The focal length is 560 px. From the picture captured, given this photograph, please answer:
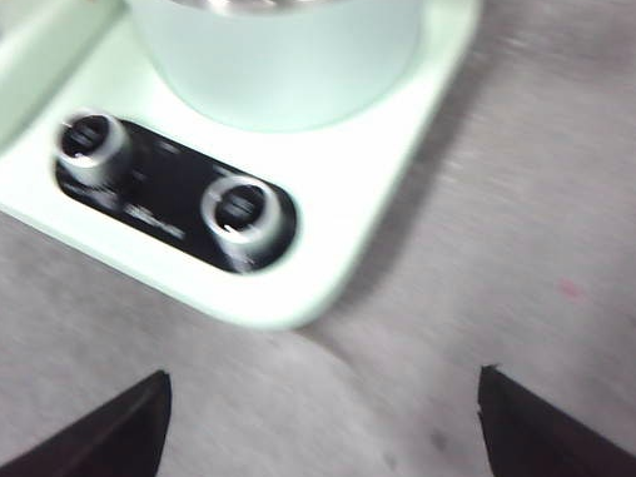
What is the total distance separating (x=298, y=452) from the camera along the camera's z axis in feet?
0.910

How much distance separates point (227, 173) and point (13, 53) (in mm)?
121

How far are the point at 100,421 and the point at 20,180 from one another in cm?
23.0

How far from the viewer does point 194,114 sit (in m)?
0.302

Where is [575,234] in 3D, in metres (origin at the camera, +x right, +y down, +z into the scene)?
(0.145, -0.002, 0.319)

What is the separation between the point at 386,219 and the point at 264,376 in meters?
0.113

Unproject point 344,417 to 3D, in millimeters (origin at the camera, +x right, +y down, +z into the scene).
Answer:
(14, 91, 283)

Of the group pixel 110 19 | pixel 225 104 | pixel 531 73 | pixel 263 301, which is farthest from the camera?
pixel 531 73

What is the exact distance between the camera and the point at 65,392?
29.7 cm

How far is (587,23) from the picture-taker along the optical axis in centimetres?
38.5

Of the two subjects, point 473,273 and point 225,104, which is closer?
point 225,104

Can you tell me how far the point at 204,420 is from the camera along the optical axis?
287 millimetres

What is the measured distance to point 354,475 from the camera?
0.272 m

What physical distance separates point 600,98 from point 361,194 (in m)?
0.190

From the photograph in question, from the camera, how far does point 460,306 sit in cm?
30.6

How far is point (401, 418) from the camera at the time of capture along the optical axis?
28.1cm

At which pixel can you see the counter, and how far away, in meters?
[564, 329], 0.296 meters

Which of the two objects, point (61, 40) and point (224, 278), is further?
point (61, 40)
